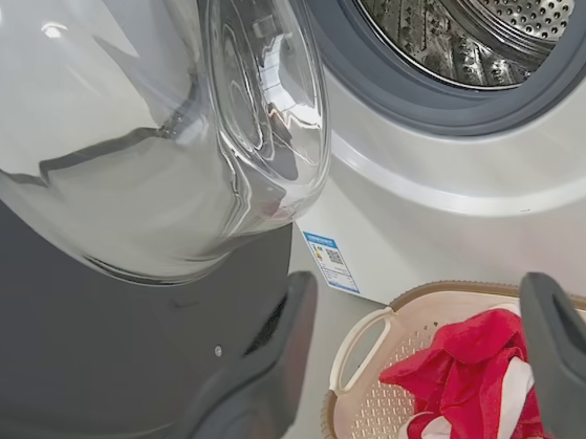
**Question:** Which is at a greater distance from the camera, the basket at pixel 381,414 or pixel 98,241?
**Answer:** basket at pixel 381,414

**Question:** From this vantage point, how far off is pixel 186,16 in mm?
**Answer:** 285

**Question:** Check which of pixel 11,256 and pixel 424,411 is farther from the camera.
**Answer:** pixel 424,411

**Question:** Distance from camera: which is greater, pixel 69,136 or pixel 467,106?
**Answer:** pixel 467,106

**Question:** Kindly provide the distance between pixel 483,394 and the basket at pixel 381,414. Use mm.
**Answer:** 125

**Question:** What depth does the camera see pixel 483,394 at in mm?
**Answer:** 411

